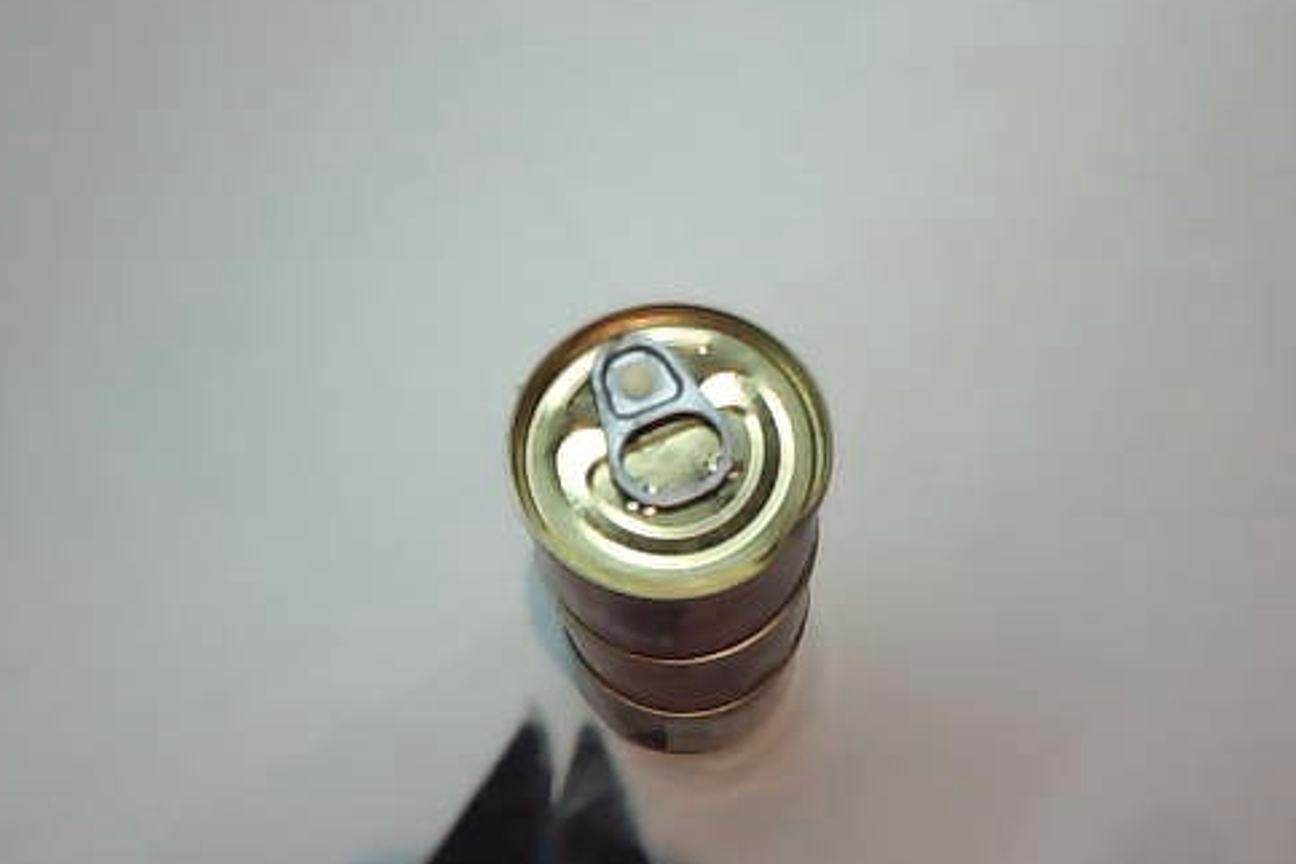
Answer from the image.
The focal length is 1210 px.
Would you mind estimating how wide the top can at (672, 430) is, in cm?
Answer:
5.2 cm.
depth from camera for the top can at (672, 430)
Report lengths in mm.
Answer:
200 mm.
